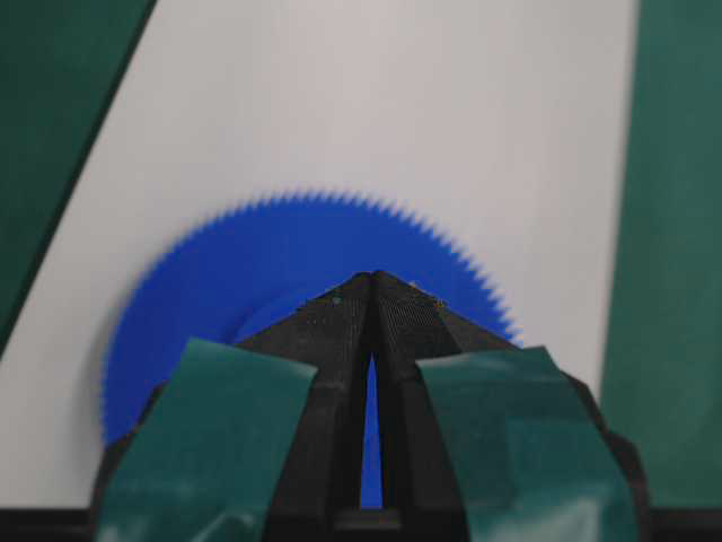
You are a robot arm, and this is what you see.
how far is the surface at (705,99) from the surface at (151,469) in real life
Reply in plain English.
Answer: About 32.9 centimeters.
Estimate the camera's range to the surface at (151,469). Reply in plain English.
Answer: Maybe 6.7 centimeters.
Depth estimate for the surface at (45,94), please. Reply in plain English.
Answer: Maybe 31.2 centimeters.
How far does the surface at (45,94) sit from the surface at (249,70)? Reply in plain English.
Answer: About 8.9 centimeters apart.
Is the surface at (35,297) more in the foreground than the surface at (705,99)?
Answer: yes
